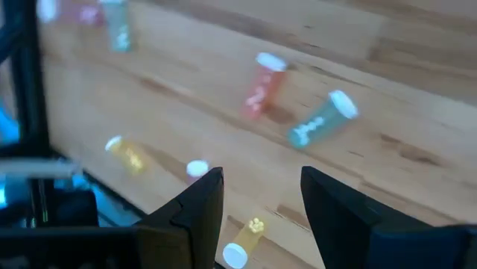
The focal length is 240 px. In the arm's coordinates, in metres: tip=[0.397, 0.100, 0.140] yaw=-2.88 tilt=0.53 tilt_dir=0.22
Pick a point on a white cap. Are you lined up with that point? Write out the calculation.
White cap: pixel (341, 100)
Spot straight below the gripper: (330, 113)
Offset right in the image ≈ 0.008 m
Offset up in the image ≈ 0.011 m
Image right, in the arm's axes = (cos(yaw), sin(yaw)) = (cos(-2.88), sin(-2.88)) = (-0.966, -0.259)
Image up, in the arm's axes = (-sin(yaw), cos(yaw)) = (0.259, -0.966)
Move = offset right × image right + offset up × image up = 0.008 × (-0.966, -0.259) + 0.011 × (0.259, -0.966) = (-0.005, -0.013) m
Goal = tip + move = (0.397, 0.100) + (-0.005, -0.013) = (0.392, 0.087) m
Length of the move = √((-0.005)² + (-0.013)²) = 0.014 m
Lined up (within 0.02 m)? 0.014 < 0.02, so yes
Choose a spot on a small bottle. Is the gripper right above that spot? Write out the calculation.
Small bottle: pixel (239, 249)
Spot straight below the gripper: (330, 113)
Offset right in the image ≈ -0.063 m
Offset up in the image ≈ -0.142 m
Image right, in the arm's axes = (cos(yaw), sin(yaw)) = (cos(-2.88), sin(-2.88)) = (-0.966, -0.259)
Image up, in the arm's axes = (-sin(yaw), cos(yaw)) = (0.259, -0.966)
Move = offset right × image right + offset up × image up = -0.063 × (-0.966, -0.259) + (-0.142) × (0.259, -0.966) = (0.024, 0.153) m
Goal = tip + move = (0.397, 0.100) + (0.024, 0.153) = (0.421, 0.253) m
Length of the move = √(0.024² + 0.153²) = 0.155 m
Lined up (within 0.02 m)? 0.155 ≥ 0.02, so no
